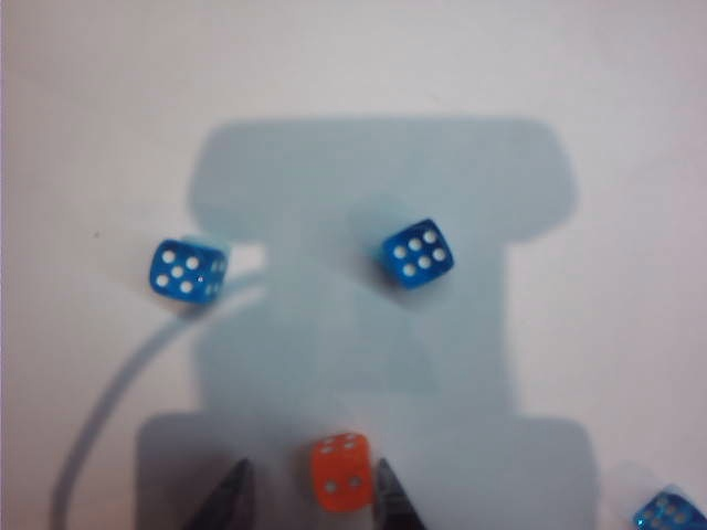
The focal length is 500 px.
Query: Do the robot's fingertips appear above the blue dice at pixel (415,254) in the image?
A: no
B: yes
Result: A
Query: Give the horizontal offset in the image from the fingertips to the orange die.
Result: right: 0.5 centimetres
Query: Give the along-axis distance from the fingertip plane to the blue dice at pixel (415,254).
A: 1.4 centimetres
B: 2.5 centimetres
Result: B
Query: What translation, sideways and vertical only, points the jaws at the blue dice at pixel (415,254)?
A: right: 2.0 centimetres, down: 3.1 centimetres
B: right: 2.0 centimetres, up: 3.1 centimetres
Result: B
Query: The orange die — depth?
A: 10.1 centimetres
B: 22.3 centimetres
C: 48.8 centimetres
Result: A
